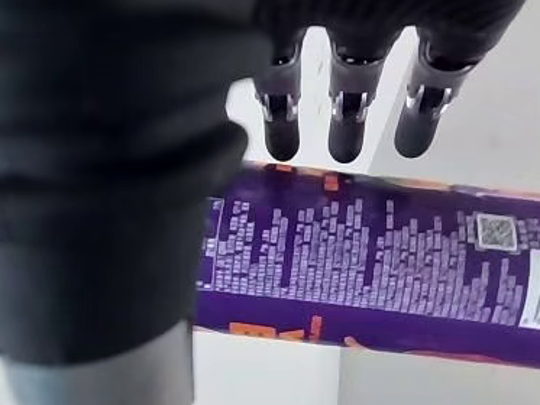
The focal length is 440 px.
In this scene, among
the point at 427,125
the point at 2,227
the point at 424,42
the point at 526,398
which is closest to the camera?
the point at 2,227

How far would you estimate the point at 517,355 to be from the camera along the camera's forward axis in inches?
5.60

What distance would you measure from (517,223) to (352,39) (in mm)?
85

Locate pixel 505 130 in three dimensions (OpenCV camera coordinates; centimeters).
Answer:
(15.1, -4.6, 28.1)

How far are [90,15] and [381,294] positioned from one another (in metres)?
0.115

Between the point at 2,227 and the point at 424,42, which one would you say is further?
the point at 424,42

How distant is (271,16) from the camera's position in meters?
0.062

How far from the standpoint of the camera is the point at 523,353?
141 millimetres

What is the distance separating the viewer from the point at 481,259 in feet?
0.447

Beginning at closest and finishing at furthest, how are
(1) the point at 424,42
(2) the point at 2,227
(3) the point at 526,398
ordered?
(2) the point at 2,227 < (1) the point at 424,42 < (3) the point at 526,398

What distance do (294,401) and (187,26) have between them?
638 mm

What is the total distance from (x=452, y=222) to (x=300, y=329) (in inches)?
2.37

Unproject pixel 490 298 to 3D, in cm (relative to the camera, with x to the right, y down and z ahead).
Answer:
(7.0, 3.0, 13.5)

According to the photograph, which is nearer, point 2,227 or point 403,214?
point 2,227

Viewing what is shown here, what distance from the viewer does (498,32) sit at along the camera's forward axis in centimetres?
9.3

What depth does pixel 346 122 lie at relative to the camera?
0.534 ft

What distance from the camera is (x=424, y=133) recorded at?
0.510 feet

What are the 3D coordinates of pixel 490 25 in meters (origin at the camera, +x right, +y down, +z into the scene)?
(0.041, -0.033, 0.084)

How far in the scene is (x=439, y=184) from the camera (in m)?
0.155

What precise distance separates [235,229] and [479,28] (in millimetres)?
81

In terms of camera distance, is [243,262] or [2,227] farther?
[243,262]

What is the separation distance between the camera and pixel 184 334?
67 mm

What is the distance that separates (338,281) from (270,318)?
0.025 m
